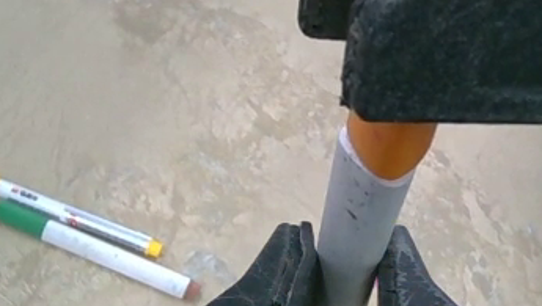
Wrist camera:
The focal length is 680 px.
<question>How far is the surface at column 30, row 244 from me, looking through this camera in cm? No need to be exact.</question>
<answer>The depth is 41 centimetres.</answer>
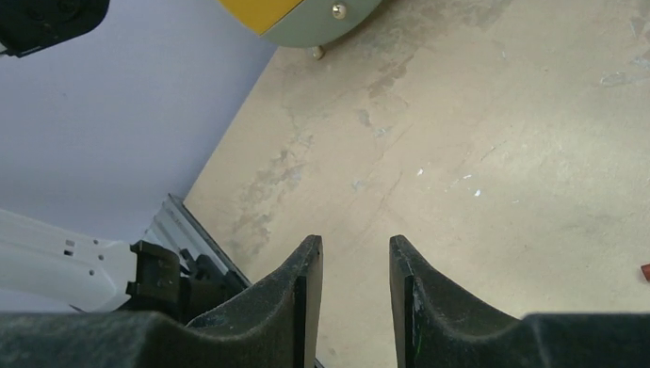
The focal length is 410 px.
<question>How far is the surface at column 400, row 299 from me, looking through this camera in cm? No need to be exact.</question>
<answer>The depth is 11 centimetres.</answer>
